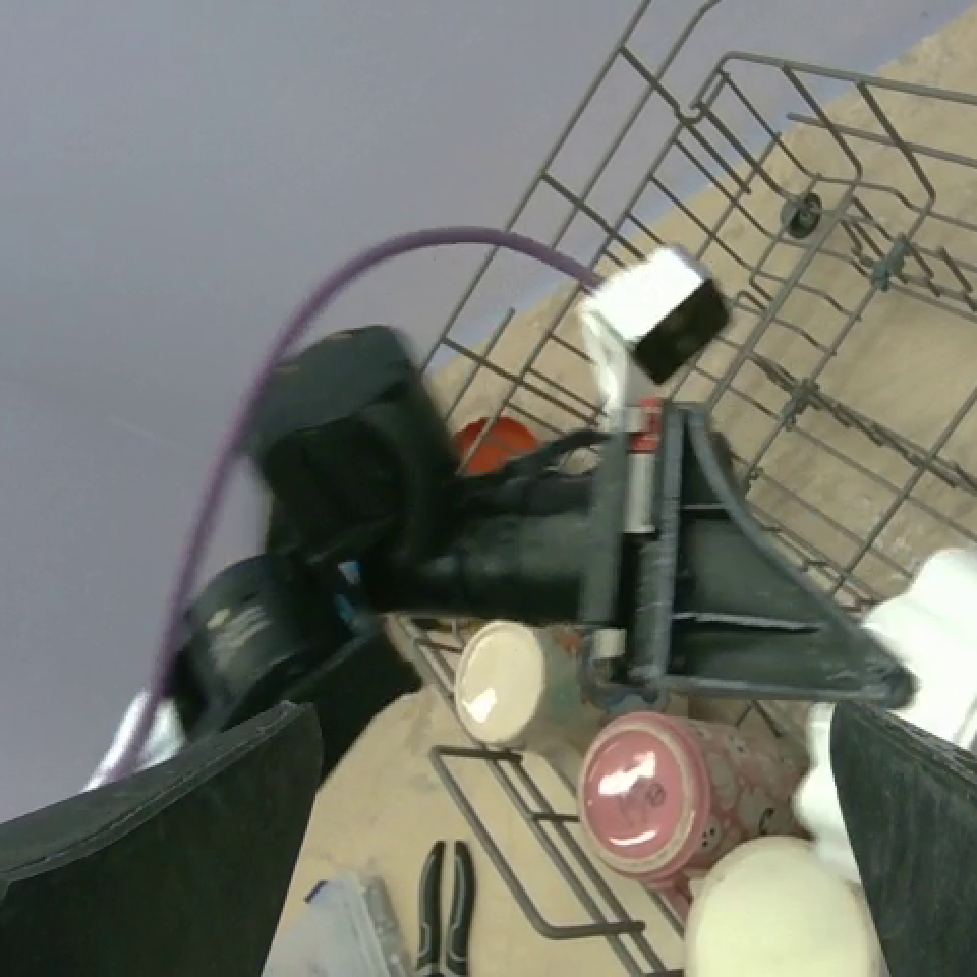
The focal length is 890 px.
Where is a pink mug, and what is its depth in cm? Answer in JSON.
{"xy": [688, 784], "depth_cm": 44.9}
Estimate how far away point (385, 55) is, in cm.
68.4
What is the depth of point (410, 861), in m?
0.765
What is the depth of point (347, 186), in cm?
78.2
